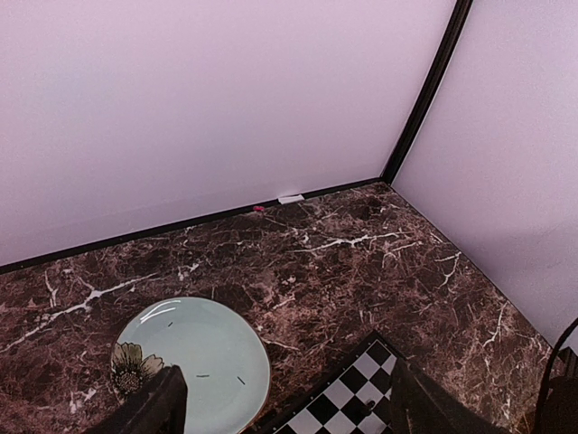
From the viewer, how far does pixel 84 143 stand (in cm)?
36.3

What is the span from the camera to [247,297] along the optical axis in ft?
1.499

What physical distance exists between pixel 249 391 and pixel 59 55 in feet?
1.535

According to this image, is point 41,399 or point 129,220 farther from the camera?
point 129,220

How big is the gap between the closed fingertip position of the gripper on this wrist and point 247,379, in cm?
29.7

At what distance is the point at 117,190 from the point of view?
44.5 centimetres

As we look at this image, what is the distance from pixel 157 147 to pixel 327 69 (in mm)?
330

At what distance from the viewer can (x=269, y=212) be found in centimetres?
62.1

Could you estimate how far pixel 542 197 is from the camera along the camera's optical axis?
53.7 cm

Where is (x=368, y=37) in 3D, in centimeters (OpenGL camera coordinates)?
(16.9, 35.0, -51.6)

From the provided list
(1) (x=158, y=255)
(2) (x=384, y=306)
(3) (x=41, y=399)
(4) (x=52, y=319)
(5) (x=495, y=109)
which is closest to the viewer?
(3) (x=41, y=399)

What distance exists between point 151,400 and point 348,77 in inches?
24.30

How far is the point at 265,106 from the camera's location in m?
0.508

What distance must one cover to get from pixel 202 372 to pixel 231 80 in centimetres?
41.1

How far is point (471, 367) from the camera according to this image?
43.0cm

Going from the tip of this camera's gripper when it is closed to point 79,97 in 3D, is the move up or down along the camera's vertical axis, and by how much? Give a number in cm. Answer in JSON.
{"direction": "up", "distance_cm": 20.9}

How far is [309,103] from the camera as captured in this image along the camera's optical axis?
1.826 feet

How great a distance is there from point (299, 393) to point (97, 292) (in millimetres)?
315

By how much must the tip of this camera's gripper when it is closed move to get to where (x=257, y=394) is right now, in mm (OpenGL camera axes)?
(-30, -157, -238)

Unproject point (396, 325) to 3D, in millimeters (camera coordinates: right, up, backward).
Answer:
(192, -178, -475)

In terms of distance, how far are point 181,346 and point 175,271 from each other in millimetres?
131

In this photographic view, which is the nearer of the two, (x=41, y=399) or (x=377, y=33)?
(x=41, y=399)

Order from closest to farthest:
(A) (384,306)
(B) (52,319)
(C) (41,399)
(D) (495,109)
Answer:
(C) (41,399)
(B) (52,319)
(A) (384,306)
(D) (495,109)

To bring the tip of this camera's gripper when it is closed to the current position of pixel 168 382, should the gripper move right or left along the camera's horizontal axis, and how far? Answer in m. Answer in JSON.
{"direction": "left", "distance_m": 0.036}

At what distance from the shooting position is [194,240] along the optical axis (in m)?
0.517

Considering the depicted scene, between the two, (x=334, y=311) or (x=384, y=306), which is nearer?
(x=334, y=311)

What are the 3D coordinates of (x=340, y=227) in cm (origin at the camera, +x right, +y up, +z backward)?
(12.5, -1.9, -64.0)
